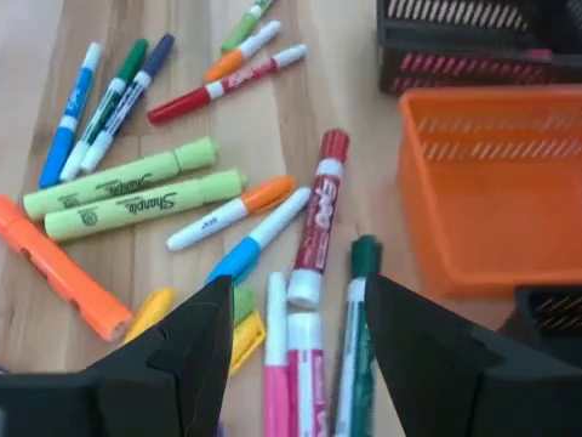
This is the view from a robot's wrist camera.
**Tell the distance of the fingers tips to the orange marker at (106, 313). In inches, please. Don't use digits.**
Five inches.

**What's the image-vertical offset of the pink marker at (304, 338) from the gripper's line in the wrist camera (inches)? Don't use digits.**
Three inches down.

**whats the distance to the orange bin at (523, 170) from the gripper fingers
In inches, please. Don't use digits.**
Nine inches.

